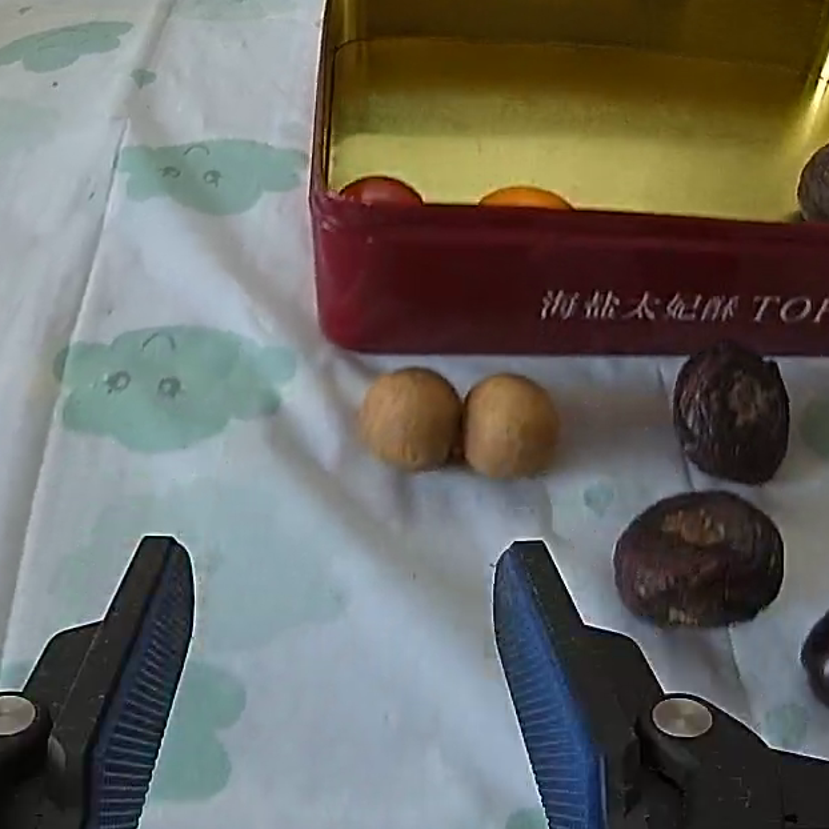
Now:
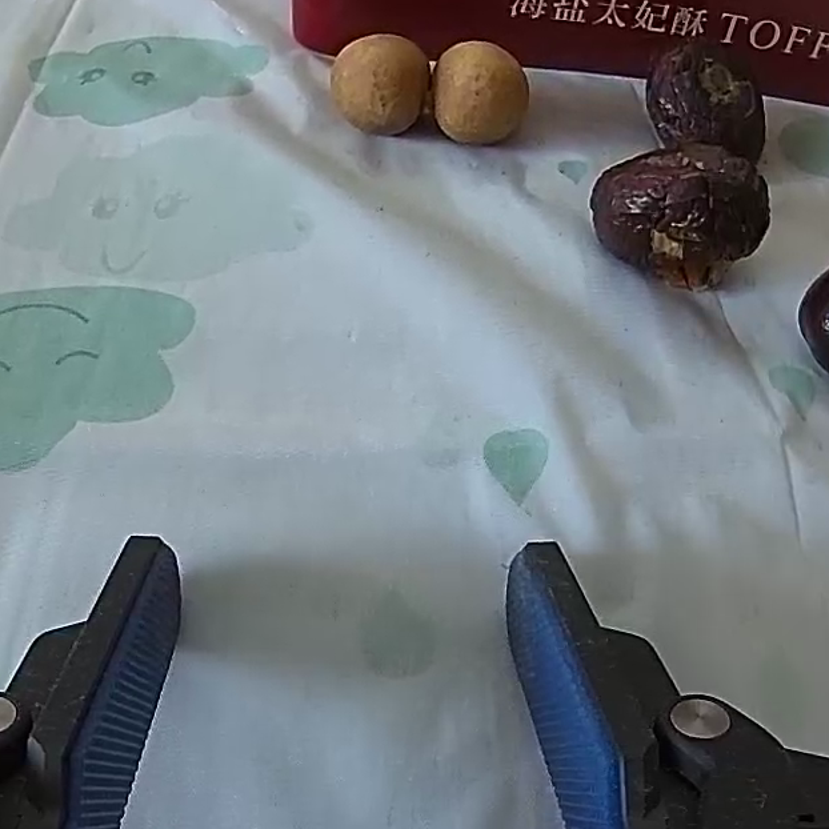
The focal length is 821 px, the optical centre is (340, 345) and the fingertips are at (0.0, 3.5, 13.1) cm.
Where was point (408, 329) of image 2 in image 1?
[441, 716]
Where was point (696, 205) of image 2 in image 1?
[713, 592]
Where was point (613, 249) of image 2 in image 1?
[632, 606]
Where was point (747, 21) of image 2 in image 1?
[777, 301]
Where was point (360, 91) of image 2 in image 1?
[391, 443]
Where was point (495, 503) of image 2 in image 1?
out of view
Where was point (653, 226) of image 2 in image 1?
[671, 605]
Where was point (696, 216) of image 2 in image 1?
[712, 601]
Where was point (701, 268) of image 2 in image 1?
[714, 621]
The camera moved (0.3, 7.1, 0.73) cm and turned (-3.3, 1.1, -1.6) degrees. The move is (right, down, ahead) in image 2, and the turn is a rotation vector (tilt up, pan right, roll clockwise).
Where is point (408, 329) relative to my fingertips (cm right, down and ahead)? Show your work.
In image 1: (441, 716)
Lens distortion: too large to triangulate
Depth ≈ 15.8 cm
Right of the camera = (x - centre x) · depth / focal length = (408 - 340) · 15.8 / 821 = 1.3 cm
Down from the camera = (y - centre y) · depth / focal length = (329 - 345) · 15.8 / 821 = -0.3 cm
From the fingertips = (right, down, depth) - fingertips = (1.3, -0.3, 15.8) - (0.0, 3.5, 13.1) = (1.3, -3.8, 2.7) cm
Between the fingers? no
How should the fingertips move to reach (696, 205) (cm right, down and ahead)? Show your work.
In image 1: (713, 592)
Lens distortion: too large to triangulate
Depth ≈ 14.8 cm
Right of the camera ≈ 7.0 cm
Down from the camera ≈ -2.7 cm
From the fingertips = (right, down, depth) - fingertips = (7.0, -2.7, 14.8) - (0.0, 3.5, 13.1) = (7.0, -6.2, 1.7) cm
Between the fingers? no
